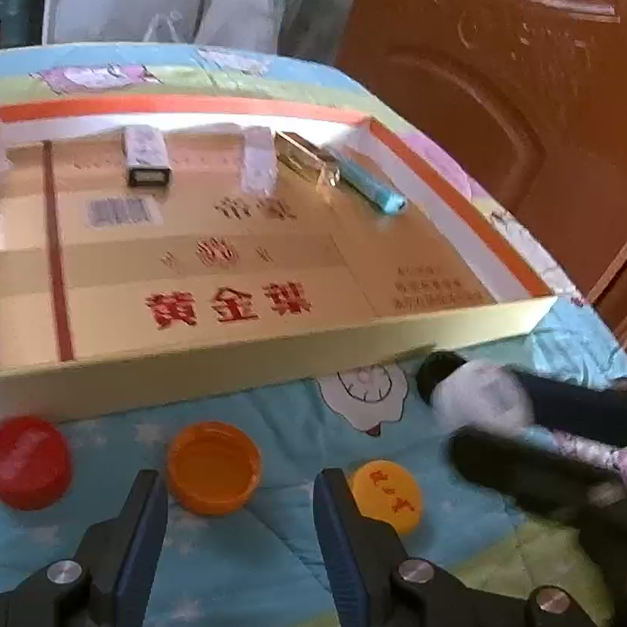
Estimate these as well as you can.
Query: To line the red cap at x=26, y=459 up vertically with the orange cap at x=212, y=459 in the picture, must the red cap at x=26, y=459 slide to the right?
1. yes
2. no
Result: 1
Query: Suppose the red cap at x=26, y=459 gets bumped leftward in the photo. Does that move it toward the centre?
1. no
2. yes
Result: 1
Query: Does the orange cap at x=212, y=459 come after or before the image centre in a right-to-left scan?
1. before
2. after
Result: 2
